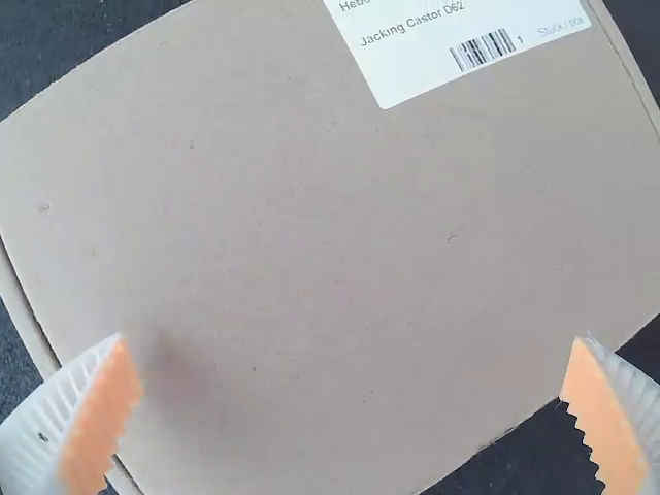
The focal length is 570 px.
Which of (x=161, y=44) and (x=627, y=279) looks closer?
(x=161, y=44)

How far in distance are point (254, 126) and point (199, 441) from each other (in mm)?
72

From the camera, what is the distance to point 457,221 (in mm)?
129

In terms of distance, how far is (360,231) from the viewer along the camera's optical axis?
12.5cm

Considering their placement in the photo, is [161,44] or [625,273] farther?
[625,273]

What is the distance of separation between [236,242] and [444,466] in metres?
0.072

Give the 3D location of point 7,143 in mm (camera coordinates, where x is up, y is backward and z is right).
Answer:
(27, -108, -83)

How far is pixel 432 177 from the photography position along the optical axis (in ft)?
0.420

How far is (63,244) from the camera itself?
11.2cm

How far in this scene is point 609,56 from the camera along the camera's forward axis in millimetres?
138

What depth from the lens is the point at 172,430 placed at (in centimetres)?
11.8

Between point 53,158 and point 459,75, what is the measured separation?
0.098m

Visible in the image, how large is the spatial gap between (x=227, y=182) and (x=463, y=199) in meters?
0.054

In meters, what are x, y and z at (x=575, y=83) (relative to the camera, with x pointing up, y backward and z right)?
(0.047, -0.135, 0.059)

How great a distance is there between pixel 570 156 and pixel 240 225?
0.084m

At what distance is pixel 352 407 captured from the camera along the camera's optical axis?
12.5 centimetres

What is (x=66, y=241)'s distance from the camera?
0.112 m

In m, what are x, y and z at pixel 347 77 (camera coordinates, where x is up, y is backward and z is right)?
(0.041, -0.124, -0.002)

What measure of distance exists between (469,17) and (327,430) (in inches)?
4.17

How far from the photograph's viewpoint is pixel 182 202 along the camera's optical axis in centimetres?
11.7
